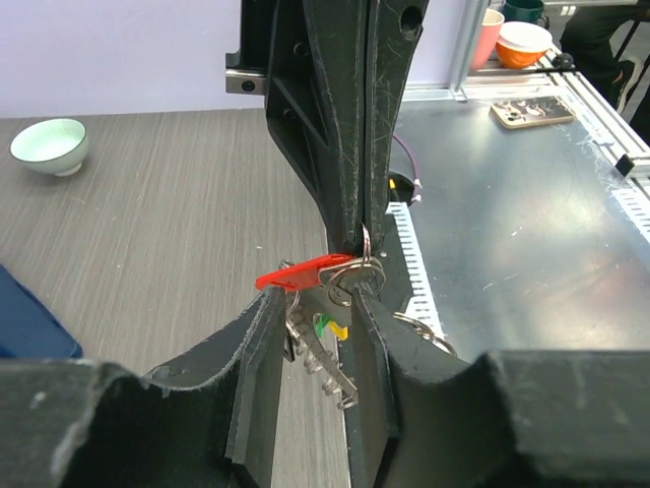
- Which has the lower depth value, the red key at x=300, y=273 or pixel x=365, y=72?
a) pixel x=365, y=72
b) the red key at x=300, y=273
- a) pixel x=365, y=72
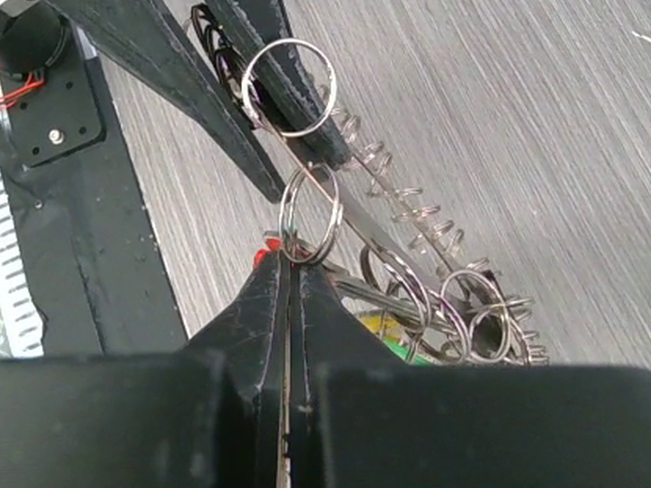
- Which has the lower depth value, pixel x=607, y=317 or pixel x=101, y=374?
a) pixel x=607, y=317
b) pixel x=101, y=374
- b) pixel x=101, y=374
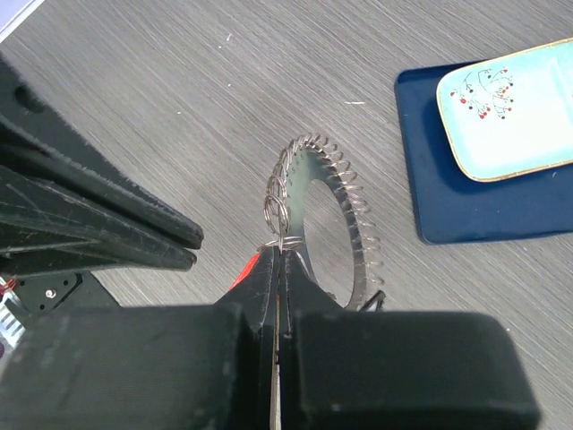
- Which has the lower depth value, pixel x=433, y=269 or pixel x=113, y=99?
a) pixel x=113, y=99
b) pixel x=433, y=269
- b) pixel x=433, y=269
